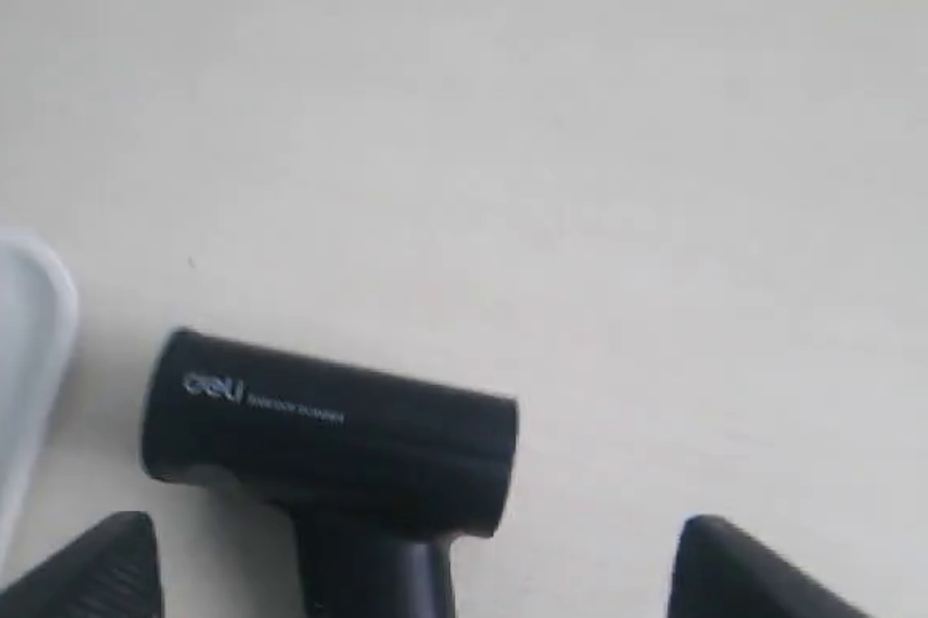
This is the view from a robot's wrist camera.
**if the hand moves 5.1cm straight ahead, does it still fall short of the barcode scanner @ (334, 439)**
Yes

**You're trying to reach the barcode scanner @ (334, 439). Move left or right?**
left

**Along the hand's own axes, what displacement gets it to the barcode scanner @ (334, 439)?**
Left: 2.0cm, down: 2.3cm and forward: 8.6cm

